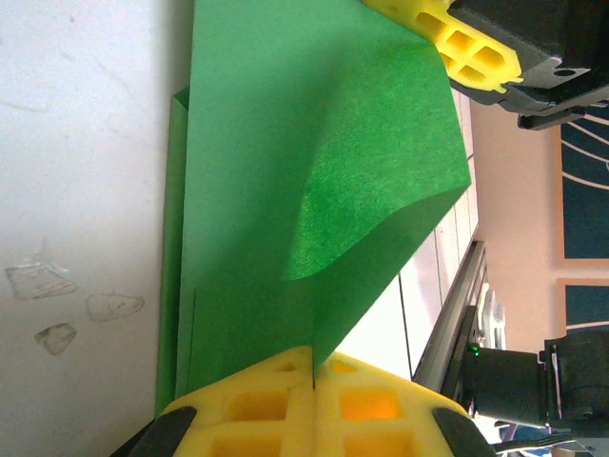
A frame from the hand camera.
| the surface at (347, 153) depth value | 103 mm |
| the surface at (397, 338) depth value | 210 mm |
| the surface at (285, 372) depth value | 77 mm |
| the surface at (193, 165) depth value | 85 mm |
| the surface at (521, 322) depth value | 633 mm |
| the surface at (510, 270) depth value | 617 mm |
